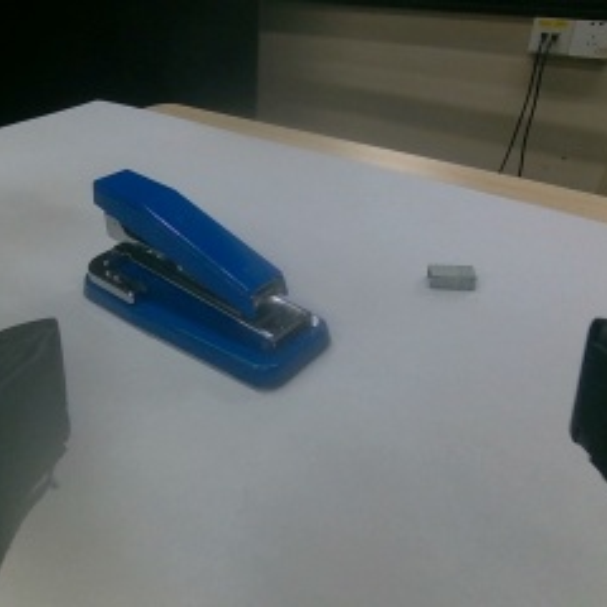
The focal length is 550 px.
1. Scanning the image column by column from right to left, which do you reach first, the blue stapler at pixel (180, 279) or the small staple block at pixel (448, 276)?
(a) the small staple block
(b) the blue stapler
a
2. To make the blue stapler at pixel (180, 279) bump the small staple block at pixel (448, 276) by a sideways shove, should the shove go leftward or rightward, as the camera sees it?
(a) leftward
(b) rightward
b
